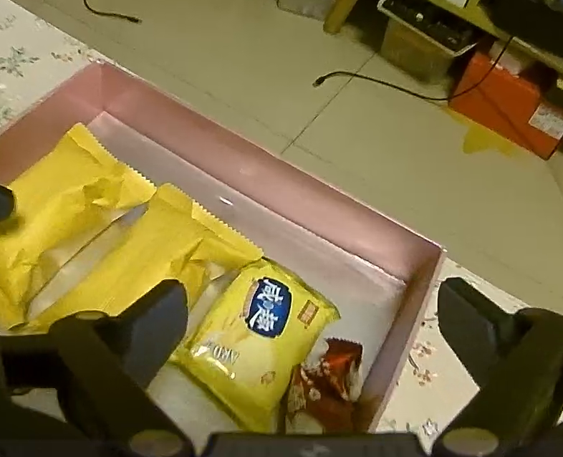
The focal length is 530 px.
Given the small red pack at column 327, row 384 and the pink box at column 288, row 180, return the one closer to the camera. the small red pack
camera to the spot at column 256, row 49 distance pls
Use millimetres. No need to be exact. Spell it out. nine hundred eighty millimetres
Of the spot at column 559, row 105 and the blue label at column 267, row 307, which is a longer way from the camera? the spot at column 559, row 105
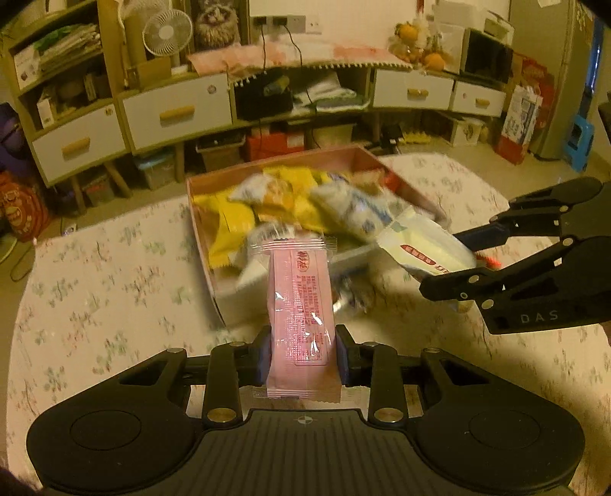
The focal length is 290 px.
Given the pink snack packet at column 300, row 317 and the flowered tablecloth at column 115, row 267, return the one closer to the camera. the pink snack packet
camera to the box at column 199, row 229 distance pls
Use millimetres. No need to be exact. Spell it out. two hundred seventy-seven millimetres
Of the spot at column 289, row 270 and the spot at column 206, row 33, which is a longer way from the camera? the spot at column 206, row 33
